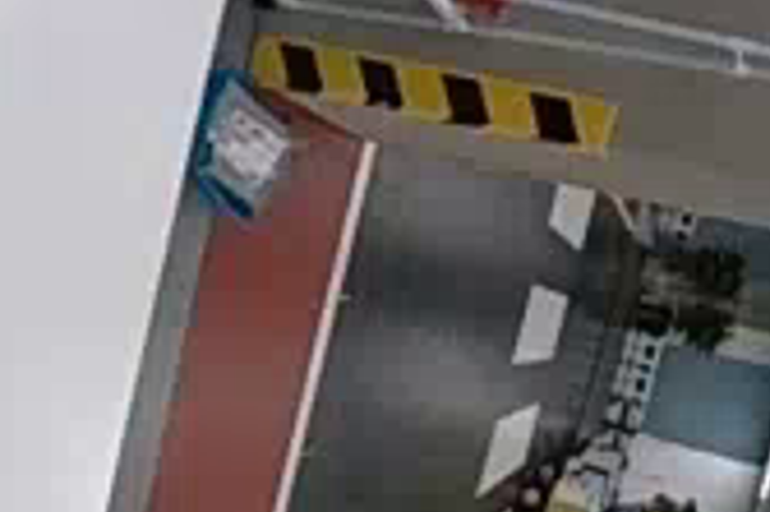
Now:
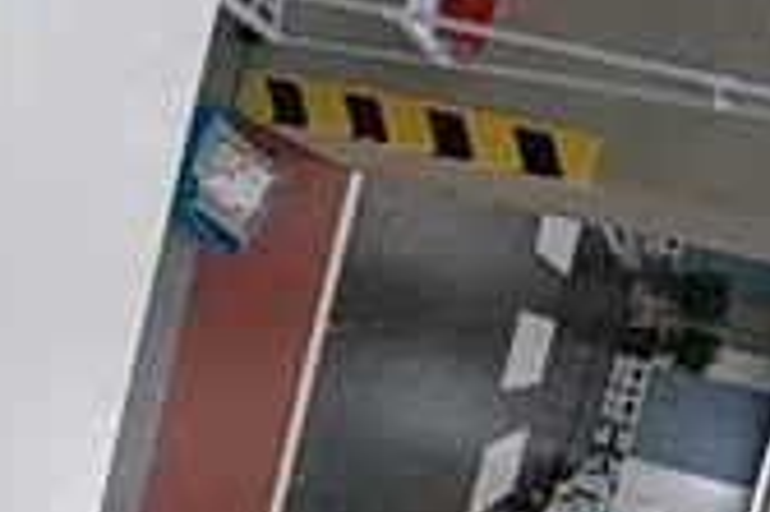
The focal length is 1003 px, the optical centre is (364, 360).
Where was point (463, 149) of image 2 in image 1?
[479, 116]
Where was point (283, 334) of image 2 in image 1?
[296, 304]
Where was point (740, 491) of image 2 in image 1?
[750, 468]
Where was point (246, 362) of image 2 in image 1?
[259, 331]
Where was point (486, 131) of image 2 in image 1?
[503, 97]
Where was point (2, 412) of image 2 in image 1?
[19, 345]
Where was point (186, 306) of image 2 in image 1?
[199, 274]
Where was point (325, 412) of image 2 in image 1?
[337, 383]
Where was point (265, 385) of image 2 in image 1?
[277, 354]
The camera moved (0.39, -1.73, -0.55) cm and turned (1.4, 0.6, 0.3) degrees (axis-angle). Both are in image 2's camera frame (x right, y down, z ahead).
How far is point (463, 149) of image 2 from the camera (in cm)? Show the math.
In image 1: (479, 116)
Lens distortion: small
Without the rotation = (479, 116) rotated by (-1.4, -0.6, -0.3) degrees = (467, 142)
Disparity in y = 142 - 149 = -7 px, too small to triangulate
Estimated depth ~ 208.9 cm
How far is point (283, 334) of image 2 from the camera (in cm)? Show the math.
In image 1: (296, 304)
Lens distortion: small
Without the rotation = (296, 304) rotated by (-1.4, -0.6, -0.3) degrees = (285, 329)
Disparity in y = 329 - 334 = -5 px, too small to triangulate
Estimated depth ~ 291.1 cm
